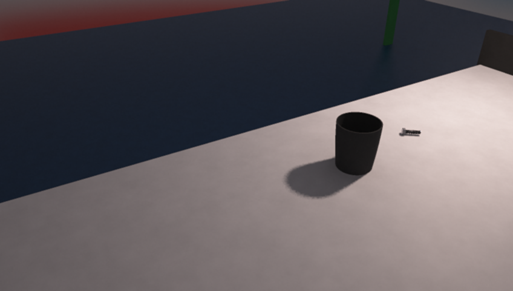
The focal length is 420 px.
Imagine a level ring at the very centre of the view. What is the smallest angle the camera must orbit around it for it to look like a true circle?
59 degrees.
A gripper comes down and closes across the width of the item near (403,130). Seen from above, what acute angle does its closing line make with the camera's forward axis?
7 degrees.
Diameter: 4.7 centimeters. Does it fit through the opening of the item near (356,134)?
Yes.
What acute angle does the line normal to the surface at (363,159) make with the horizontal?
5 degrees.
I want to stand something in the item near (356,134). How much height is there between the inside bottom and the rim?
10.1 centimeters.
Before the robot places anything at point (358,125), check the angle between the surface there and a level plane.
87 degrees.
